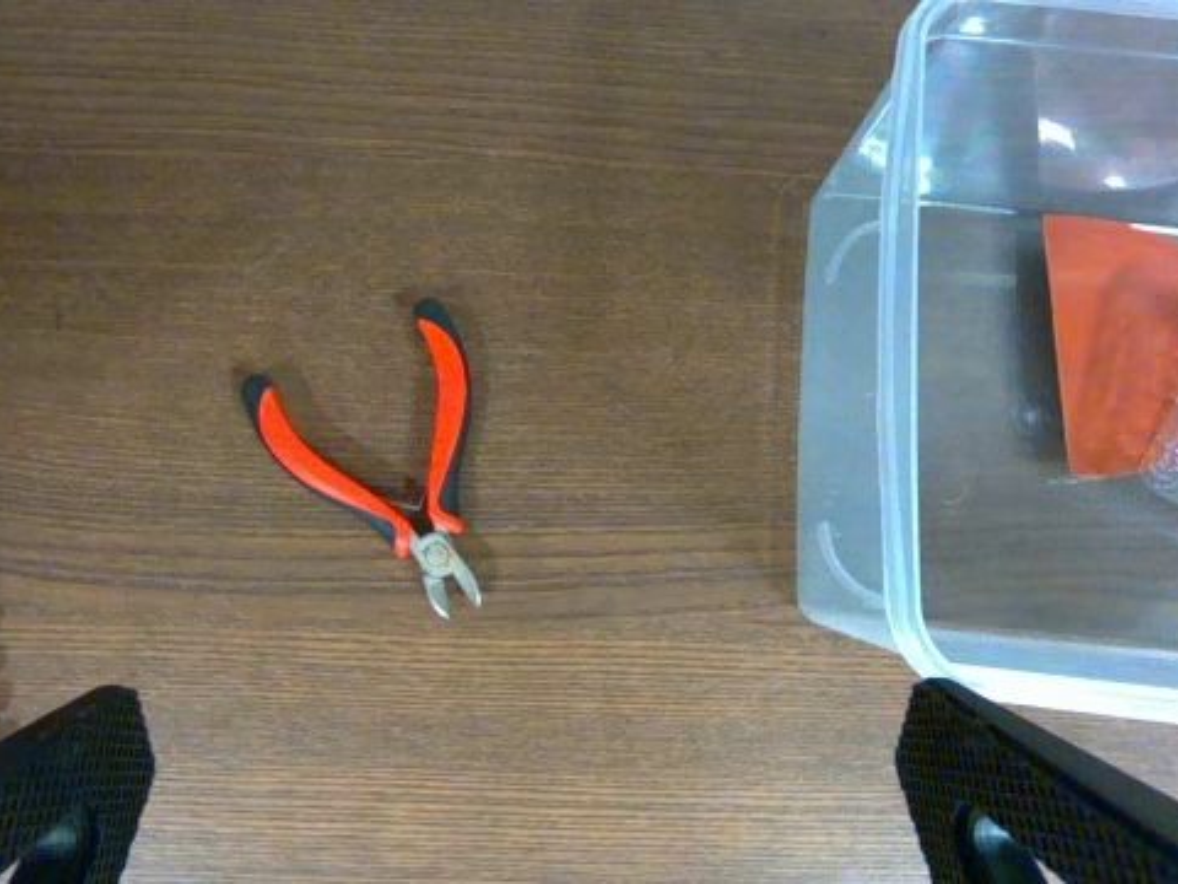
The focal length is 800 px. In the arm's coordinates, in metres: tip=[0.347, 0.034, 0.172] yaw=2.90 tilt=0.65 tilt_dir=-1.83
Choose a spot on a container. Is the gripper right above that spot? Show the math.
Container: pixel (1054, 590)
Spot straight below the gripper: (520, 643)
Error right in the picture ≈ 0.190 m
Error up in the picture ≈ 0.019 m
Picture right, in the arm's axes = (cos(yaw), sin(yaw)) = (cos(2.90), sin(2.90)) = (-0.971, 0.239)
Picture up, in the arm's axes = (-sin(yaw), cos(yaw)) = (-0.239, -0.971)
Move = error right × picture right + error up × picture up = 0.190 × (-0.971, 0.239) + 0.019 × (-0.239, -0.971) = (-0.189, 0.027) m
Target = tip + move = (0.347, 0.034) + (-0.189, 0.027) = (0.158, 0.061) m
Distance to move = √((-0.189)² + 0.027²) = 0.191 m
Lined up (within 0.02 m)? 0.191 ≥ 0.02, so no
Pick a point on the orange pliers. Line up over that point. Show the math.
Orange pliers: pixel (425, 543)
Spot straight below the gripper: (520, 643)
Error right in the picture ≈ -0.033 m
Error up in the picture ≈ 0.033 m
Picture right, in the arm's axes = (cos(yaw), sin(yaw)) = (cos(2.90), sin(2.90)) = (-0.971, 0.239)
Picture up, in the arm's axes = (-sin(yaw), cos(yaw)) = (-0.239, -0.971)
Move = error right × picture right + error up × picture up = -0.033 × (-0.971, 0.239) + 0.033 × (-0.239, -0.971) = (0.024, -0.040) m
Target = tip + move = (0.347, 0.034) + (0.024, -0.040) = (0.371, -0.006) m
Distance to move = √(0.024² + (-0.040)²) = 0.047 m
Lined up before the move (within 0.02 m)? 0.047 ≥ 0.02, so no
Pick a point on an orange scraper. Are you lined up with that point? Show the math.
Orange scraper: pixel (1130, 278)
Spot straight below the gripper: (520, 643)
Error right in the picture ≈ 0.230 m
Error up in the picture ≈ 0.136 m
Picture right, in the arm's axes = (cos(yaw), sin(yaw)) = (cos(2.90), sin(2.90)) = (-0.971, 0.239)
Picture up, in the arm's axes = (-sin(yaw), cos(yaw)) = (-0.239, -0.971)
Move = error right × picture right + error up × picture up = 0.230 × (-0.971, 0.239) + 0.136 × (-0.239, -0.971) = (-0.256, -0.077) m
Target = tip + move = (0.347, 0.034) + (-0.256, -0.077) = (0.091, -0.043) m
Distance to move = √((-0.256)² + (-0.077)²) = 0.267 m
Lined up (within 0.02 m)? 0.267 ≥ 0.02, so no
